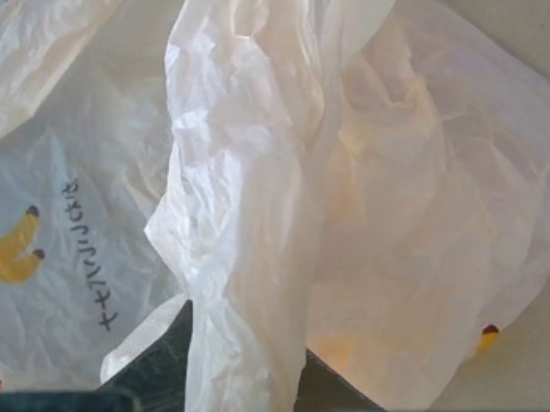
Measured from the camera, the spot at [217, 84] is 0.104 metres away.
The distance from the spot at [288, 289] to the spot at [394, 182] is 0.081 metres.
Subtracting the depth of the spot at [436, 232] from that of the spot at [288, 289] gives -0.090 metres.
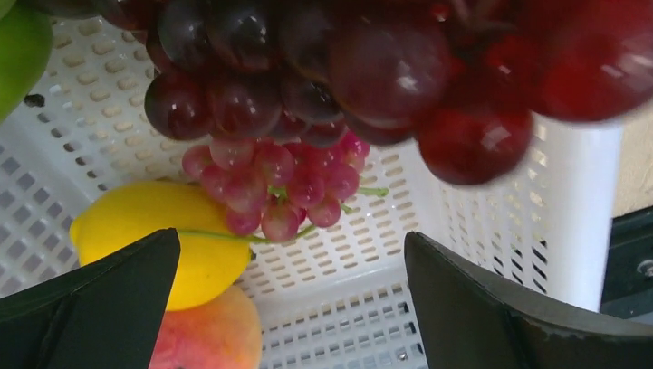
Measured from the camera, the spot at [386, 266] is 0.280 metres away.
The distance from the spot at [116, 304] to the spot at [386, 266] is 0.208 metres.
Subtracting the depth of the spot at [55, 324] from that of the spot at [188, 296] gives 0.115 metres.
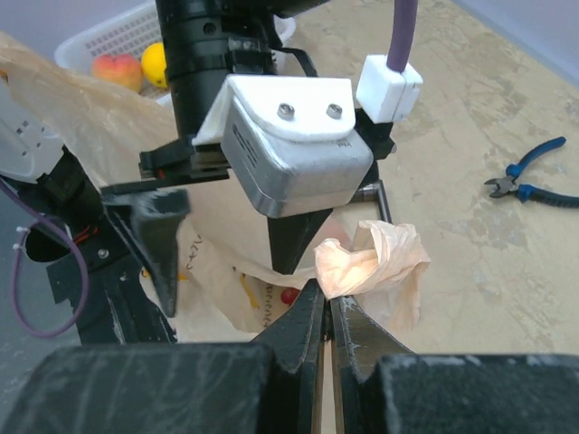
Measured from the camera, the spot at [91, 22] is 0.716 metres away.
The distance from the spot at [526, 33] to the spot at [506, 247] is 0.426 metres.
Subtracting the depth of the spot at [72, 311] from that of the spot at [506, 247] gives -0.073 metres.
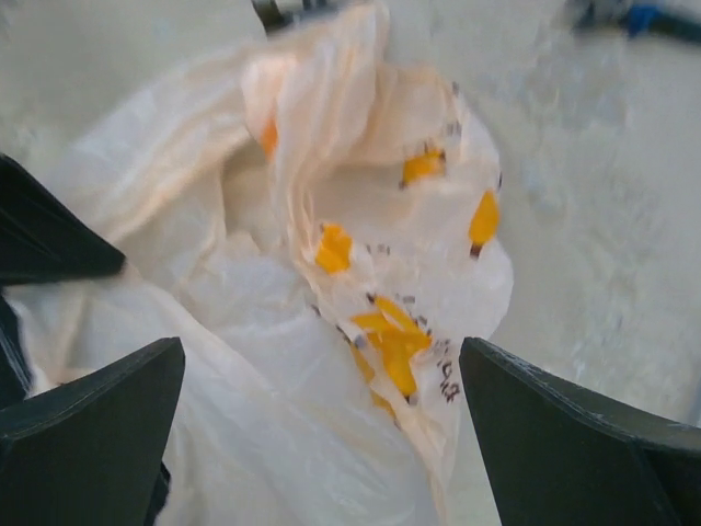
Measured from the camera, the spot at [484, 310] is 0.268 metres away.
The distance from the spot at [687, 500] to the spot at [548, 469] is 0.036 metres.
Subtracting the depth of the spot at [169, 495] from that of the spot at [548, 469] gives -0.252 metres.
